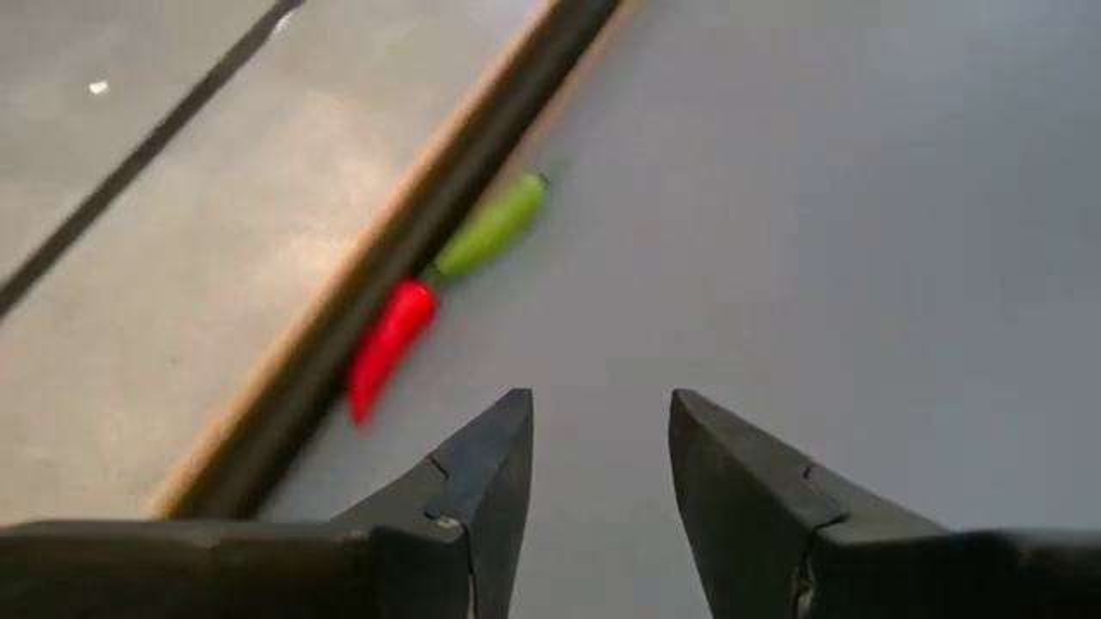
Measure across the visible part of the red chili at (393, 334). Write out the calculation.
Physical span ≈ 5.1 cm
Endpoints: (349, 407), (425, 284)
Span in the image = √((425 - 349)² + (407 - 284)²) = 145 px
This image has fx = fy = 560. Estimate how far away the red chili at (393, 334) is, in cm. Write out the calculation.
Depth = focal length · physical span / span in the image = 560 · 5.1 / 145 = 19.7 cm
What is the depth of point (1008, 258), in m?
0.206
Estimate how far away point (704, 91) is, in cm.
24.5
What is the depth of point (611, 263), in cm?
21.6
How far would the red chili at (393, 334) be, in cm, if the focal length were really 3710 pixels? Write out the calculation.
Depth = focal length · physical span / span in the image = 3710 · 5.1 / 145 = 130.5 cm
